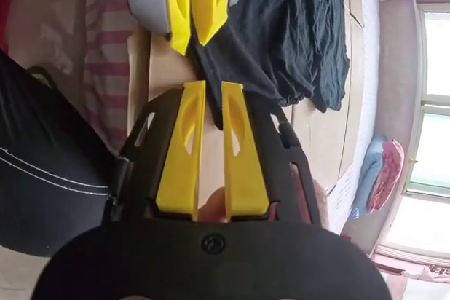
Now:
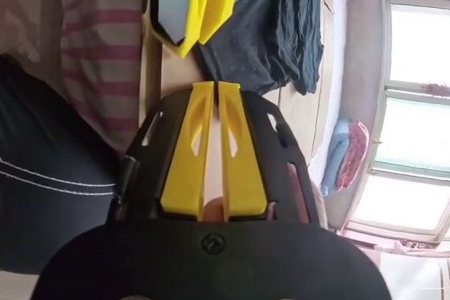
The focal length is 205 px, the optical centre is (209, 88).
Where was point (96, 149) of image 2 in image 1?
[95, 154]
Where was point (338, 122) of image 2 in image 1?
[372, 141]
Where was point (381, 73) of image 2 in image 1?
[417, 88]
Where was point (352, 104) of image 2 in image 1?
[387, 121]
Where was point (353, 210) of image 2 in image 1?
[384, 234]
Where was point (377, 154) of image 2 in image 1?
[412, 174]
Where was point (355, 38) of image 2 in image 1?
[389, 51]
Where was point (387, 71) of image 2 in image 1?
[423, 85]
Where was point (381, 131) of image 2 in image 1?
[417, 149]
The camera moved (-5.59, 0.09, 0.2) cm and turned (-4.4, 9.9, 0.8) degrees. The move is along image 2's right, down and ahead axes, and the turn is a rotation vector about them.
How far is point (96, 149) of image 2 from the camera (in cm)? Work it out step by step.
Same point in image 1: (95, 154)
Lens distortion: too large to triangulate
Depth: about 21.0 cm
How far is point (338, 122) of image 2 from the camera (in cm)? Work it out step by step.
Same point in image 1: (372, 141)
Lens distortion: too large to triangulate
Depth: about 215.2 cm
